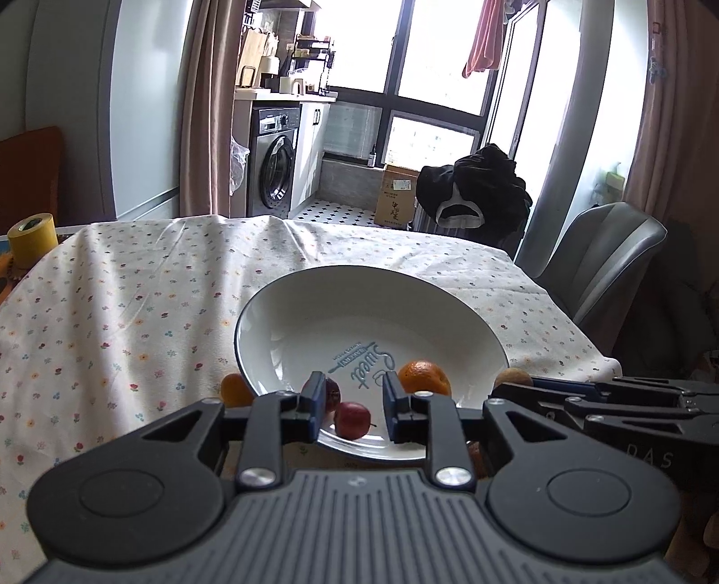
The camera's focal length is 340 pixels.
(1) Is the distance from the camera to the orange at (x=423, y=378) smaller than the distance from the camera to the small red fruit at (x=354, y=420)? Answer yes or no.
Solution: No.
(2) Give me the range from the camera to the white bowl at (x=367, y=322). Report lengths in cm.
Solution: I'd estimate 30.7 cm.
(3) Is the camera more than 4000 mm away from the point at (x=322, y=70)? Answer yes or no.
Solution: No.
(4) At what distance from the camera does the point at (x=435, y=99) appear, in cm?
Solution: Estimated at 234.2 cm.
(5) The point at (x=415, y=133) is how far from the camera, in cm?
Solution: Close to 256.1 cm.
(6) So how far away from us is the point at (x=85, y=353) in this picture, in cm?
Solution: It's 21.0 cm away.
